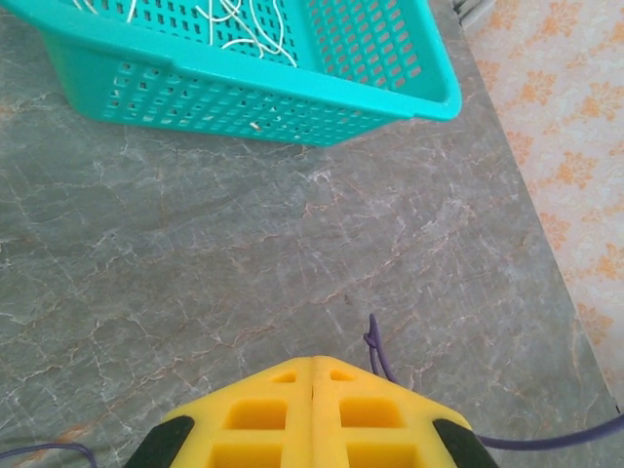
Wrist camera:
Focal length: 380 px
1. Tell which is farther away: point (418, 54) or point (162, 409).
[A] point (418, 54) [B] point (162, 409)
[A] point (418, 54)
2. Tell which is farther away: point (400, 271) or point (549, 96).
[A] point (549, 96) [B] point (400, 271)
[A] point (549, 96)
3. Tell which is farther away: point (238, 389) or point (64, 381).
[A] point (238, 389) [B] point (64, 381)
[B] point (64, 381)
